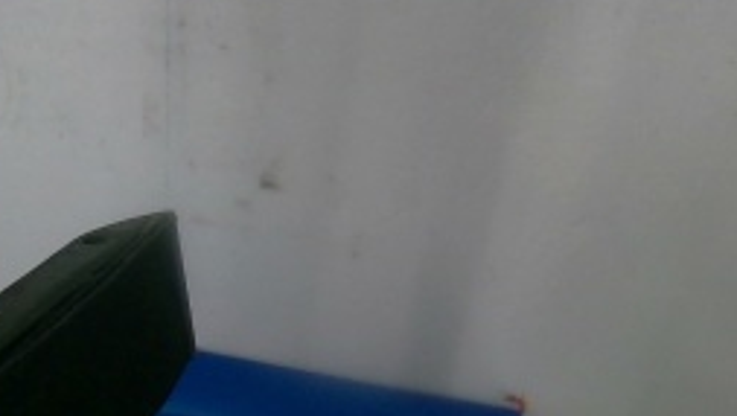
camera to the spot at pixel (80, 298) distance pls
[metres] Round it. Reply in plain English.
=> The spot at pixel (80, 298) appears at a camera distance of 0.07 m.
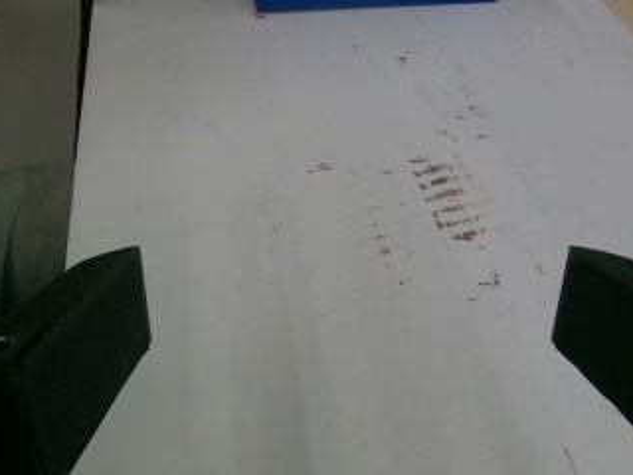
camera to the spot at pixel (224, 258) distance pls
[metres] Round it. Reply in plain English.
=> The spot at pixel (224, 258) appears at a camera distance of 0.25 m.
